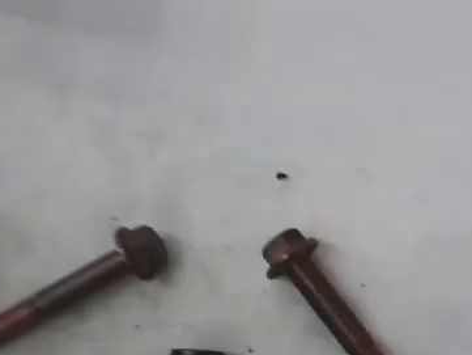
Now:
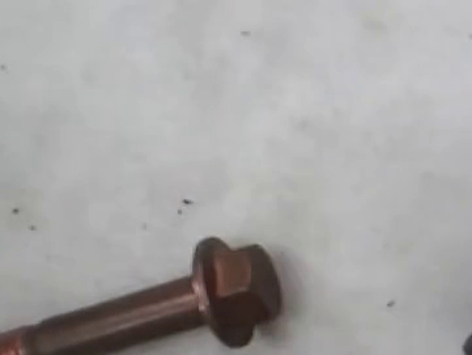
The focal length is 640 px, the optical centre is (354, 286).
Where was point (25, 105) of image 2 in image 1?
[22, 188]
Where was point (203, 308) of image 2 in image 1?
[122, 258]
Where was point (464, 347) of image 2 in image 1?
[265, 258]
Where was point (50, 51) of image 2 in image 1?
[34, 160]
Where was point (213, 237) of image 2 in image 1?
[124, 227]
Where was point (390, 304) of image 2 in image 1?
[227, 250]
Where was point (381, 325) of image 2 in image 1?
[224, 262]
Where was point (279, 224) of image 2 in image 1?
[163, 221]
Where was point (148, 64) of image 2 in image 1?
[86, 156]
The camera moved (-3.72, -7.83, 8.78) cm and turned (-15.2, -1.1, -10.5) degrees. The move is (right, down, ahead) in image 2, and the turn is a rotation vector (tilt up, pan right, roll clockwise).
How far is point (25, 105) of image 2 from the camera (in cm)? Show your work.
Same point in image 1: (22, 188)
Lens distortion: small
Without the rotation = (22, 188) rotated by (15.2, 1.1, 10.5) degrees = (49, -60)
Parallax in y = -60 - 105 = -165 px
Pixels from centre = -60 - 286 = -346 px
Depth = (focal length × move down - pixels from centre × move ahead) / parallax = (640 × (-7.83) - (-346) × 8.78) / (-165) = (-5011.2 - (-3037.88)) / (-165) = -1973.32 / (-165) = 12.0 cm
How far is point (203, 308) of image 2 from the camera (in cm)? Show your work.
Same point in image 1: (122, 258)
Lens distortion: small
Without the rotation = (122, 258) rotated by (15.2, 1.1, 10.5) degrees = (148, 39)
Parallax in y = 39 - 308 = -269 px
Pixels from centre = 39 - 286 = -247 px
Depth = (focal length × move down - pixels from centre × move ahead) / parallax = (640 × (-7.83) - (-247) × 8.78) / (-269) = (-5011.2 - (-2168.66)) / (-269) = -2842.54 / (-269) = 10.6 cm
